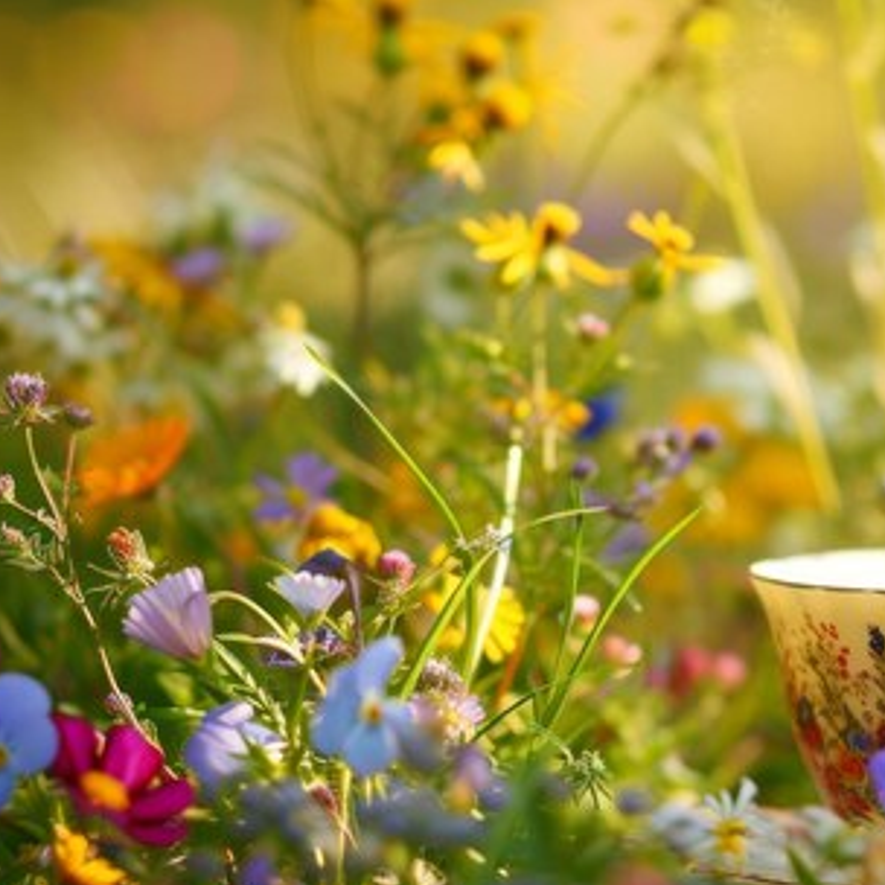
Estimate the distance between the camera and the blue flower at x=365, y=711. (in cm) 49.0 cm.
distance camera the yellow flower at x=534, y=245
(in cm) 60.3 cm.
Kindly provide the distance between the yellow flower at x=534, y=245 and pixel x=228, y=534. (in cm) 12.8 cm.
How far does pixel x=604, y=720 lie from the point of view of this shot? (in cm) 65.0 cm.
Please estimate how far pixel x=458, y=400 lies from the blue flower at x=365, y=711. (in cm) 19.7 cm.
